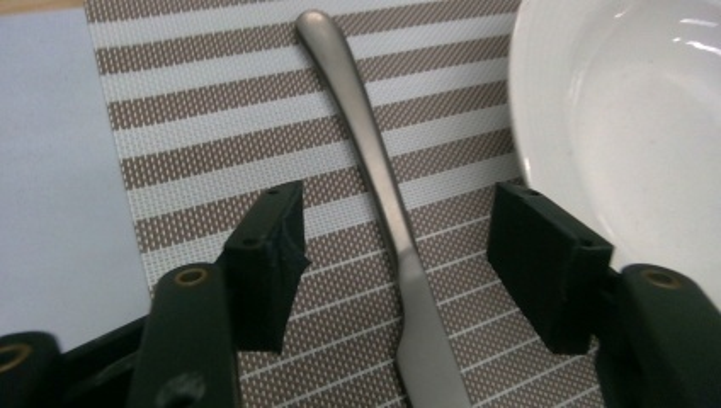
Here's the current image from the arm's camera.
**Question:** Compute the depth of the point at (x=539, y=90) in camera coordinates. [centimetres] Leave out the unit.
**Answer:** 13.2

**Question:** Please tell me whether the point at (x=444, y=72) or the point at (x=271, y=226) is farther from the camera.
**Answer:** point at (x=444, y=72)

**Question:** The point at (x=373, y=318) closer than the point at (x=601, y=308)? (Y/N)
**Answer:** N

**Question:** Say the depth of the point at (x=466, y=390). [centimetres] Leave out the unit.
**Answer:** 13.4

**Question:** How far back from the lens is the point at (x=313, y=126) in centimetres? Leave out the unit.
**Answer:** 14.7

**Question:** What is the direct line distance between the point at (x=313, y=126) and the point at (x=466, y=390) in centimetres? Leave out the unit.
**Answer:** 11.5

